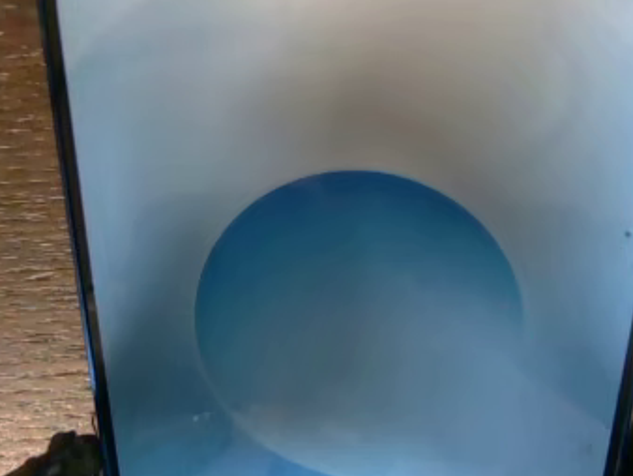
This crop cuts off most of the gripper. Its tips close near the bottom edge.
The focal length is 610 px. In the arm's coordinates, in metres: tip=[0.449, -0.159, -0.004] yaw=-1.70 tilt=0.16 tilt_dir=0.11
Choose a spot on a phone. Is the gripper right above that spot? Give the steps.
Phone: pixel (373, 100)
Where the gripper would land: (375, 473)
Gap right in the image ≈ 0.000 m
Gap up in the image ≈ 0.056 m
Image right, in the arm's axes = (cos(yaw), sin(yaw)) = (cos(-1.70), sin(-1.70)) = (-0.129, -0.992)
Image up, in the arm's axes = (-sin(yaw), cos(yaw)) = (0.992, -0.129)
Move = gap right × image right + gap up × image up = 0.000 × (-0.129, -0.992) + 0.056 × (0.992, -0.129) = (0.056, -0.007) m
Goal = tip + move = (0.449, -0.159) + (0.056, -0.007) = (0.505, -0.166) m
Length of the move = √(0.056² + (-0.007)²) = 0.056 m
Lined up (within 0.02 m)? 0.056 ≥ 0.02, so no
